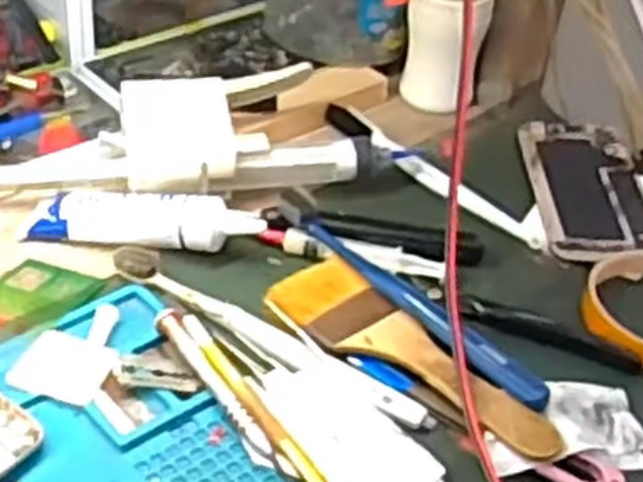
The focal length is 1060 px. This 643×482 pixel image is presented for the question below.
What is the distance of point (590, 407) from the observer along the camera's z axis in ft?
1.678

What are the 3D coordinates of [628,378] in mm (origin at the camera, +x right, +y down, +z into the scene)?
(153, 69, 536)

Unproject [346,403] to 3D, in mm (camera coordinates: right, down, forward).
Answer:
(12, 75, 492)

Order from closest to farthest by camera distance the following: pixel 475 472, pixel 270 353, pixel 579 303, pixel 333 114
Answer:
1. pixel 475 472
2. pixel 270 353
3. pixel 579 303
4. pixel 333 114

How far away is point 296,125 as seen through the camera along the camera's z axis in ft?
2.258

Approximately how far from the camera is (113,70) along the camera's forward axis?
2.401ft

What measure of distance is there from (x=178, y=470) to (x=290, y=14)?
37.3cm

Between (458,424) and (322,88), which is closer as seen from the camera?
(458,424)

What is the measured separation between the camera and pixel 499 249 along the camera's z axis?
61.3cm

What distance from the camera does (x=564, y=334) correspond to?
1.824ft

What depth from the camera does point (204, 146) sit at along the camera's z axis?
59.5 cm

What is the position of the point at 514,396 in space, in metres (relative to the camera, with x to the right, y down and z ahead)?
(0.090, 0.073, 0.500)

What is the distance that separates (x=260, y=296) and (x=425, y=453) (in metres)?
0.129

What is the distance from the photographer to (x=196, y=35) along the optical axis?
775 mm

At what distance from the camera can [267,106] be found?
26.76 inches

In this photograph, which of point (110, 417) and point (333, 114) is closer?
point (110, 417)

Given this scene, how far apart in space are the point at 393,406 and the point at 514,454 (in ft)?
0.195

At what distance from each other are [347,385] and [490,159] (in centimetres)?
23.2

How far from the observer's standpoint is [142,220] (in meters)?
0.572

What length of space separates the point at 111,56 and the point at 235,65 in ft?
0.289

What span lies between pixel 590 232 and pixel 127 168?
0.898 ft

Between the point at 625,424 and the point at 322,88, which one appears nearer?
the point at 625,424

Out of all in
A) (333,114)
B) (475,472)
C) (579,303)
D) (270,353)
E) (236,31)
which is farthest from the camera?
(236,31)
